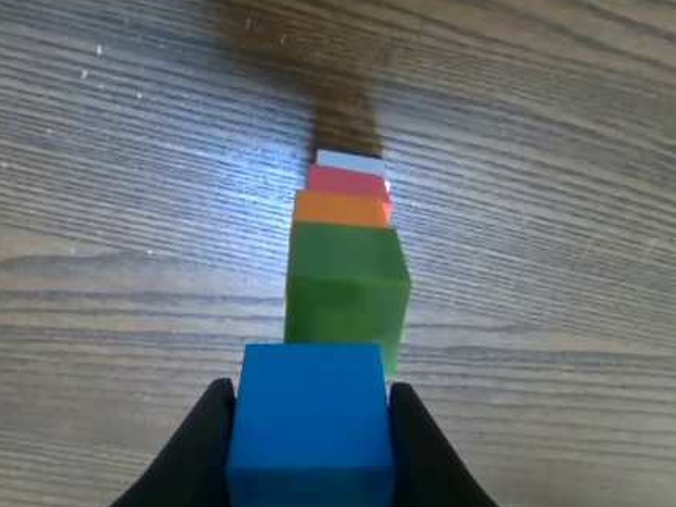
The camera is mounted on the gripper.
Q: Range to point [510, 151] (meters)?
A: 0.204 m
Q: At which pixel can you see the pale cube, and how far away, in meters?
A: [350, 160], 0.196 m
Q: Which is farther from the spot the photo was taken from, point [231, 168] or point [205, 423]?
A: point [231, 168]
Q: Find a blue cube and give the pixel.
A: [309, 411]
